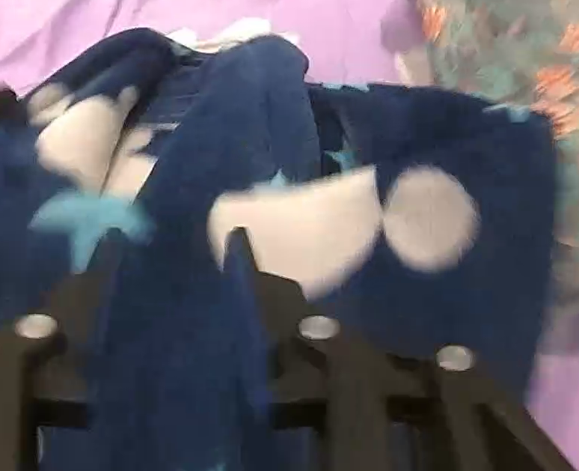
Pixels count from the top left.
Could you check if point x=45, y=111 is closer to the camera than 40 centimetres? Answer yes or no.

Yes

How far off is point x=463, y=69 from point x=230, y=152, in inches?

Around 4.2 inches

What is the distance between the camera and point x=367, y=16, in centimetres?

Around 32.3 centimetres

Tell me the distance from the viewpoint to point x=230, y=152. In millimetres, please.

Around 197 millimetres

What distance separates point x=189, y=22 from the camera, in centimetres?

Around 42.0 centimetres

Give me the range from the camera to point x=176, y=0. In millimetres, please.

Around 436 millimetres

